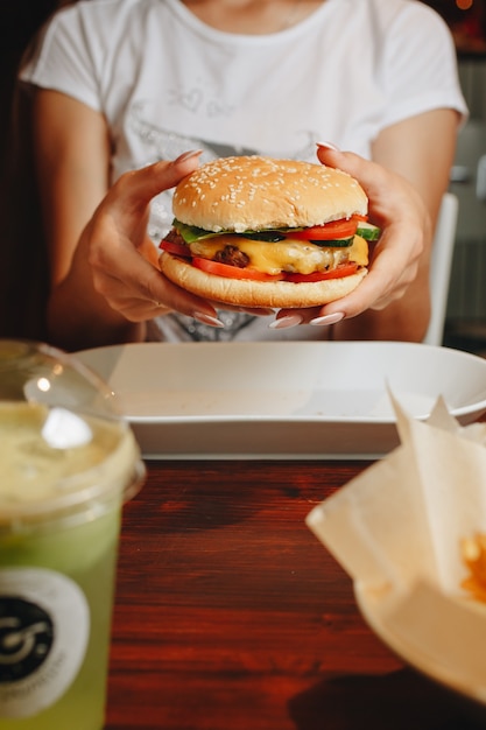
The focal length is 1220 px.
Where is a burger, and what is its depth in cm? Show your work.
Location: (267, 232)
Edges: (167, 234), (379, 232)
Apparent span = sqrt((379 - 167)^2 + (234 - 232)^2) = 212 px
True span: about 12.4 cm
Distance = focal length * true span / apparent span = 1220 * 12.4 / 212 = 71.4 cm
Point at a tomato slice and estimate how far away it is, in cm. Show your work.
Location: (233, 271)
Edges: (192, 262), (281, 279)
Apparent span = sqrt((281 - 192)^2 + (279 - 262)^2) = 91 px
True span: about 5.2 cm
Distance = focal length * true span / apparent span = 1220 * 5.2 / 91 = 69.7 cm
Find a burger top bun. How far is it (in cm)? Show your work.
Location: (266, 195)
Edges: (175, 197), (364, 192)
Apparent span = sqrt((364 - 175)^2 + (197 - 192)^2) = 189 px
True span: about 11.0 cm
Distance = focal length * true span / apparent span = 1220 * 11.0 / 189 = 71.0 cm
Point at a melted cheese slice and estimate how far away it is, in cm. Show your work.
Location: (286, 254)
Edges: (190, 247), (367, 259)
Apparent span = sqrt((367 - 190)^2 + (259 - 247)^2) = 177 px
True span: about 10.4 cm
Distance = focal length * true span / apparent span = 1220 * 10.4 / 177 = 71.7 cm
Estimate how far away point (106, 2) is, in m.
0.962
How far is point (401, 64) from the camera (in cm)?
93.1
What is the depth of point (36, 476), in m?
0.428
